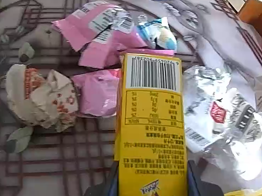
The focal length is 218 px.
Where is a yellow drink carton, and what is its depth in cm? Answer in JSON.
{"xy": [151, 137], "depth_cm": 11.1}
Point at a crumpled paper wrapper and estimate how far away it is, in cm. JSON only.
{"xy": [39, 99], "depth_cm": 18.1}
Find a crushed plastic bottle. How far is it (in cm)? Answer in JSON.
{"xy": [226, 116], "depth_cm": 25.2}
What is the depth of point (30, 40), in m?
0.283
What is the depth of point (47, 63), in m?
0.272
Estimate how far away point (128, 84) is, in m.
0.120
